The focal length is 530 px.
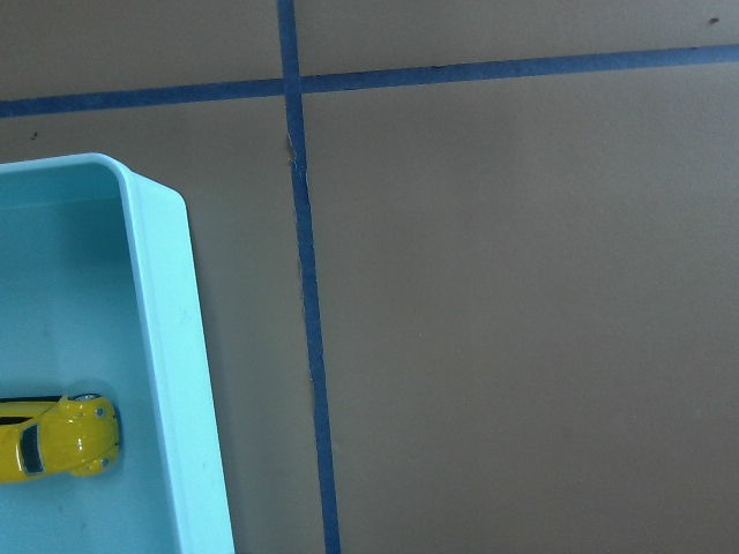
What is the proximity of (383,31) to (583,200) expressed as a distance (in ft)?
0.534

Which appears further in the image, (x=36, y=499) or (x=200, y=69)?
(x=36, y=499)

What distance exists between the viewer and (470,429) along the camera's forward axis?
353mm

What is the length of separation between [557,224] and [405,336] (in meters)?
0.120

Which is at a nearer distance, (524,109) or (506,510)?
(524,109)

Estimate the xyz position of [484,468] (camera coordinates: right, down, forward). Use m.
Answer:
(0.075, 0.128, 0.355)

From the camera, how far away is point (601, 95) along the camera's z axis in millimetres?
332

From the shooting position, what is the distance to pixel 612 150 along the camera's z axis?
0.335 m

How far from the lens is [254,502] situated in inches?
14.00

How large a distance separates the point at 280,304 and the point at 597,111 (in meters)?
0.233

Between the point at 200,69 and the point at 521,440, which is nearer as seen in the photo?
the point at 200,69

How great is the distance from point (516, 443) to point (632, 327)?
0.107 meters

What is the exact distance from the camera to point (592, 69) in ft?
1.083

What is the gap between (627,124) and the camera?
0.334m

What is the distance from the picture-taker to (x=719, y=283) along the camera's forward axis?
34.5cm

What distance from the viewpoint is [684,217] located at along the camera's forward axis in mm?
340

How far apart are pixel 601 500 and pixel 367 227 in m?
0.241

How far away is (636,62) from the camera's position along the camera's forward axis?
1.083ft

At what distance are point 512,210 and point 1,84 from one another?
1.066 ft

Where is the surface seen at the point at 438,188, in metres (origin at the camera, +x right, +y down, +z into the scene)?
(0.042, -0.055, 0.336)

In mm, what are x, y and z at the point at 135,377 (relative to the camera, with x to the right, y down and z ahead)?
(-152, 66, 344)
